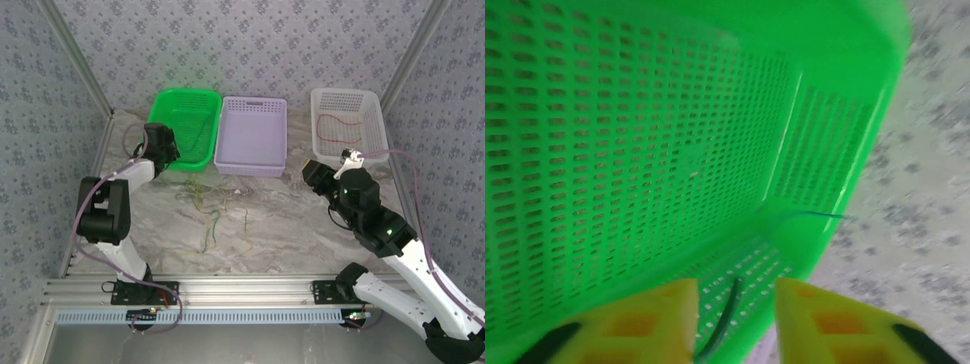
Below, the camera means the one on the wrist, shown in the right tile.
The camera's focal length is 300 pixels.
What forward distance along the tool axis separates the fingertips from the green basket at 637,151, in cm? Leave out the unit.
10.4
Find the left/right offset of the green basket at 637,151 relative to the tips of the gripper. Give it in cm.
6.0 left
